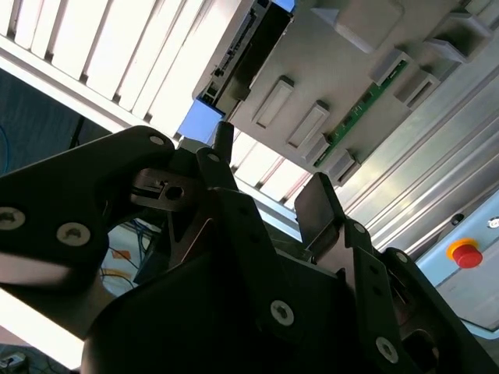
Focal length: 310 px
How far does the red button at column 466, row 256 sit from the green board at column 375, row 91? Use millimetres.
231 mm.
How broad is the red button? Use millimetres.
28 mm.
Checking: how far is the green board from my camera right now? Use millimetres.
306 mm.
